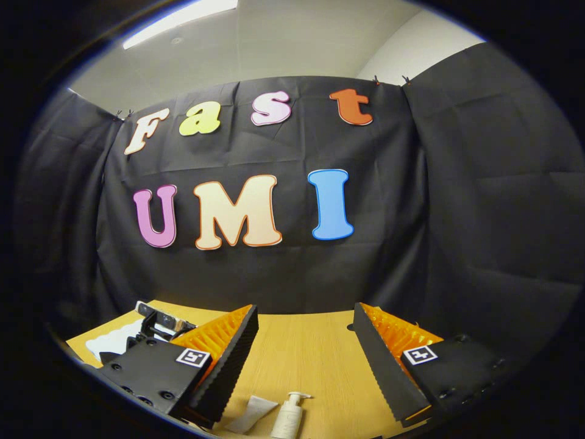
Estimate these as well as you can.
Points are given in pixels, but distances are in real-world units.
Question: Can you measure the spot at x=359, y=84 to the spot at x=453, y=241?
Answer: About 1.088 metres

Question: How far is the spot at x=292, y=147 from where the picture was taken?
Answer: About 0.822 metres

Question: Could you work out the distance between the spot at x=381, y=193 and the spot at x=437, y=194?
Answer: About 0.279 metres

Question: Along the viewing direction, how far away is the spot at x=381, y=193?
Answer: About 0.776 metres

Question: Depth of the spot at x=453, y=241 from the viewer?
Answer: About 0.606 metres

Question: The spot at x=437, y=194 is less than 0.35 metres from camera, true?
Answer: No

